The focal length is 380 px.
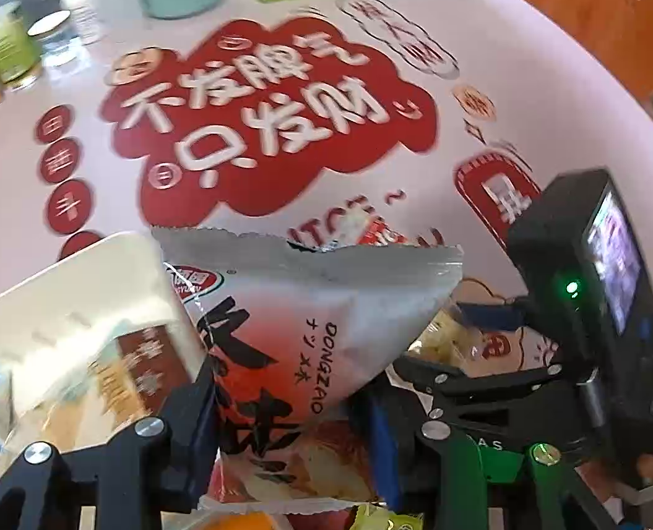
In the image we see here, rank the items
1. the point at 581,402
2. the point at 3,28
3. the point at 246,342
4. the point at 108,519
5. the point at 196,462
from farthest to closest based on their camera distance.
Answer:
the point at 3,28 → the point at 581,402 → the point at 246,342 → the point at 196,462 → the point at 108,519

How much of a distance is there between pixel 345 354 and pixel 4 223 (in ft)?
1.229

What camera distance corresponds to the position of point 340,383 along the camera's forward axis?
9.2 centimetres

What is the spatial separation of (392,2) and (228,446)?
0.601 m

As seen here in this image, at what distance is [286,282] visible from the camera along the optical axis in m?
0.100

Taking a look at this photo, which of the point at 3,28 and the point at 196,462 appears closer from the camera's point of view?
the point at 196,462

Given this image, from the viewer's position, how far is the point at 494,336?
281 mm

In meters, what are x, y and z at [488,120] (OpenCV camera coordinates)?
(0.184, -0.160, 0.379)

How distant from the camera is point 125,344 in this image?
22.2 cm

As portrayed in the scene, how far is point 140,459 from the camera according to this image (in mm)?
62

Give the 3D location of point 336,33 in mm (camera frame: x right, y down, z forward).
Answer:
(19, -292, 419)

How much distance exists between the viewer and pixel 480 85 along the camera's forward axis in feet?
1.329

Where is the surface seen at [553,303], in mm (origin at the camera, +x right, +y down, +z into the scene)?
(81, 14, 118)

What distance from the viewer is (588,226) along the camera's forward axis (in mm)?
106

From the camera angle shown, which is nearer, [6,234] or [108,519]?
[108,519]

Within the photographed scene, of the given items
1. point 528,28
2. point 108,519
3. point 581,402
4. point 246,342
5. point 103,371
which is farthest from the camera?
point 528,28

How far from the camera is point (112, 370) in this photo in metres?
0.207

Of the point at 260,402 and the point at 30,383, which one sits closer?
the point at 260,402

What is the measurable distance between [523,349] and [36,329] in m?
0.374

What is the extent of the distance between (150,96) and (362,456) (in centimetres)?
39.9

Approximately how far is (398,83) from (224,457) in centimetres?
40.4

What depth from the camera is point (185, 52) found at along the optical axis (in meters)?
0.385

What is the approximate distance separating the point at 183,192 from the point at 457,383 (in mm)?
258
